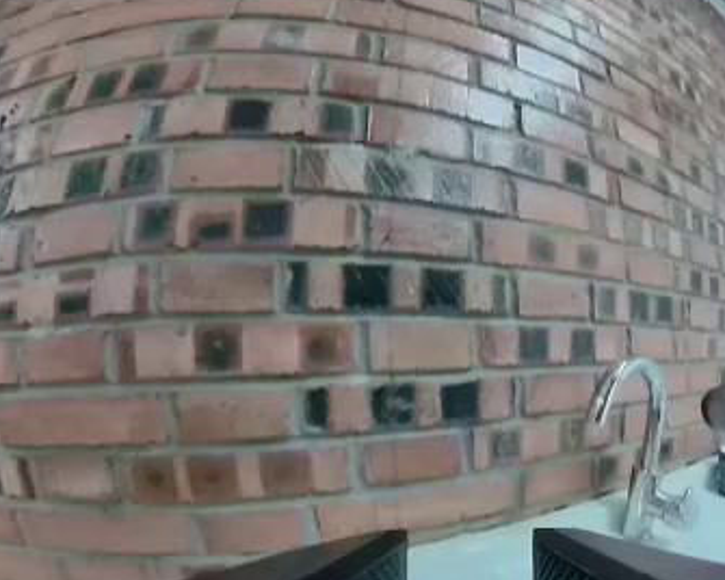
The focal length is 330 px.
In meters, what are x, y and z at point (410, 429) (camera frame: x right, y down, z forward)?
(0.045, 0.144, 0.318)

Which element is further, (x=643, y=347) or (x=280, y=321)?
(x=643, y=347)

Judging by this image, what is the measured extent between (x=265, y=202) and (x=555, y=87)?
428 mm

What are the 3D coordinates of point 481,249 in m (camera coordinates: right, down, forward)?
(0.130, -0.049, 0.358)

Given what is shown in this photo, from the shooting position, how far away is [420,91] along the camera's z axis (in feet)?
1.263

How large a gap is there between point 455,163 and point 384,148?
0.268ft

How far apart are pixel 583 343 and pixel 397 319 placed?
0.813ft

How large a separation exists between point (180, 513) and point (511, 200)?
50.4cm

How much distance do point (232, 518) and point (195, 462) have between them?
68 millimetres

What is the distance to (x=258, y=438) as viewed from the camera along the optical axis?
0.306 m

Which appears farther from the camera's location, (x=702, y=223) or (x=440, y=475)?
(x=702, y=223)

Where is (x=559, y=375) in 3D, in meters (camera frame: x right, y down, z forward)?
(0.240, 0.099, 0.342)

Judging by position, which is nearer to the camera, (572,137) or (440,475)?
(440,475)

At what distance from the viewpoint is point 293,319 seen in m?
0.328

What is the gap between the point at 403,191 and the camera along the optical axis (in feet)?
1.182

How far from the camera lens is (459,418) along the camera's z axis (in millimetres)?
323

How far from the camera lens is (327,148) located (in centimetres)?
36.1

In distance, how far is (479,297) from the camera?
0.348 meters

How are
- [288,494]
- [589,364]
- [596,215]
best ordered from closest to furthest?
1. [288,494]
2. [589,364]
3. [596,215]

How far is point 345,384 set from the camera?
322 mm

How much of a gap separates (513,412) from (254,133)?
0.420 meters

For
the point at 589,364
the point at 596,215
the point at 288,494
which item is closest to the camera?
the point at 288,494

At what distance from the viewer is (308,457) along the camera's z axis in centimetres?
30.6
